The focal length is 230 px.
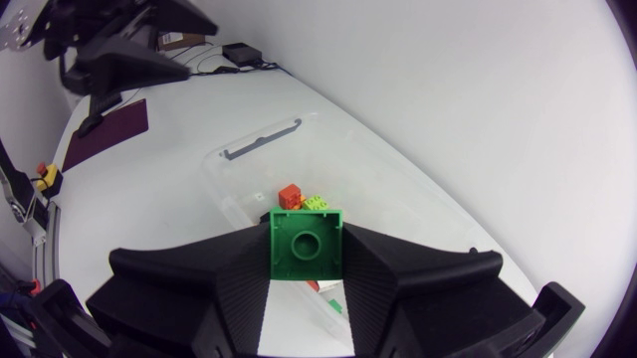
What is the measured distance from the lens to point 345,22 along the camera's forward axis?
0.55 m

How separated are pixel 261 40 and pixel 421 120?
84.5 centimetres

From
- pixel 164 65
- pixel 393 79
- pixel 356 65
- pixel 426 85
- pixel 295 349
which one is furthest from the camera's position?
pixel 356 65

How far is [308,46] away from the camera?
719mm

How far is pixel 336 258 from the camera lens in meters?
0.09

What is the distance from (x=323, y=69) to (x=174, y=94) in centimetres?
53.9

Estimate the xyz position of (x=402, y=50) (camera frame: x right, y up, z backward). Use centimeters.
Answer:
(22.3, 28.2, -45.8)

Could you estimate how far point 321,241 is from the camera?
92 mm

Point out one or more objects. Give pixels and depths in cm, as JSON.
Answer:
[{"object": "container", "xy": [239, 189], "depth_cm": 29.3}]

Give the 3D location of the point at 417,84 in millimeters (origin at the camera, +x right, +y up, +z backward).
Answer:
(255, 198, -467)

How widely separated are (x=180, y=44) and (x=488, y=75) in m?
2.28

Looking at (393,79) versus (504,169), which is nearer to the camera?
(504,169)

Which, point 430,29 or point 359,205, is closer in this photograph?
point 359,205

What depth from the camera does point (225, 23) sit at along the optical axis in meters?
1.23

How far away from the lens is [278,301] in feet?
0.94

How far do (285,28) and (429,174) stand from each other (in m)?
0.75

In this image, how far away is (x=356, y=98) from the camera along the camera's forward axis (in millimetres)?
645

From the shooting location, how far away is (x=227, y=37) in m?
1.28
